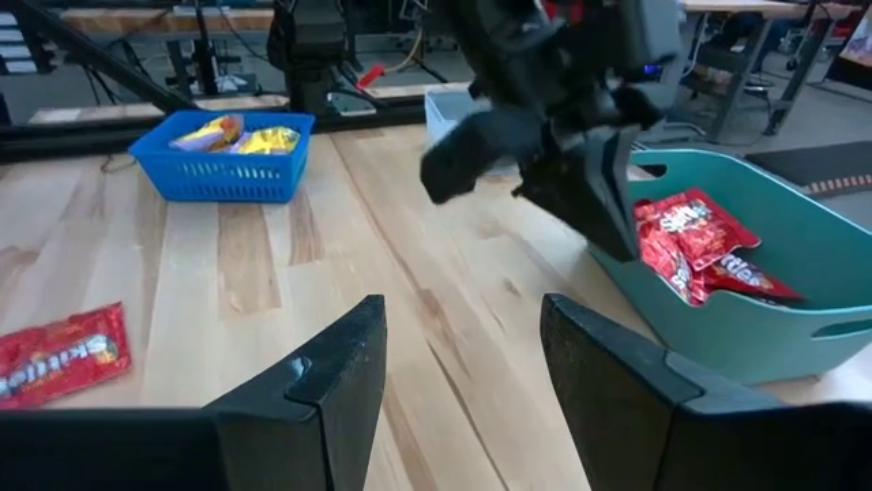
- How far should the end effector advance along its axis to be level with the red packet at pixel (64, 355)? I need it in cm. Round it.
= 13
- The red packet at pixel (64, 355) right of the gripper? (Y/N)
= N.
